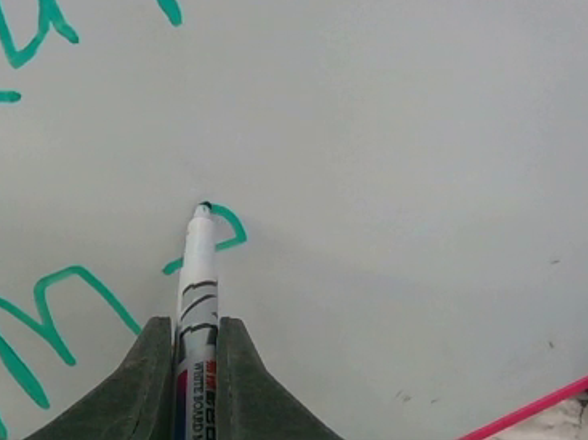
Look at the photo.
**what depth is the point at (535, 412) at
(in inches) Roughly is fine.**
11 inches

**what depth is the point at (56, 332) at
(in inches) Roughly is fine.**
8 inches

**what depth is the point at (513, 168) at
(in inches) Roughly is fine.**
8 inches

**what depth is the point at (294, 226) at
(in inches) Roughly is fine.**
8 inches

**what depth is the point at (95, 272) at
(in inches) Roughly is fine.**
7 inches

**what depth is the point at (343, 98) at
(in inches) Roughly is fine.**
7 inches

